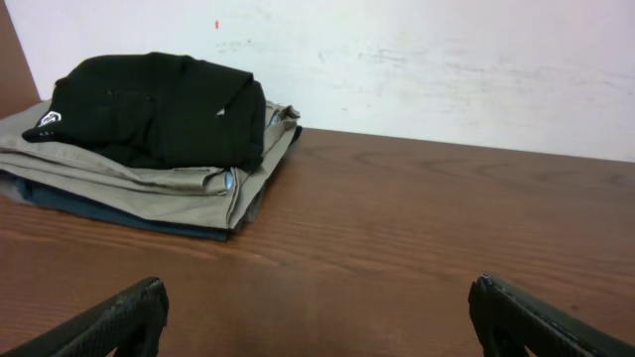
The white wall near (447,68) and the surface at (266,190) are 37.1 cm apart.
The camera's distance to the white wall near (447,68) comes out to 54.2 cm.
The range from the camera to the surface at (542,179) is 52.3 cm.
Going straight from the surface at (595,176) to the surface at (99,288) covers 73.1 cm.
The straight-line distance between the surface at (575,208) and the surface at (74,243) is 62.8 cm.
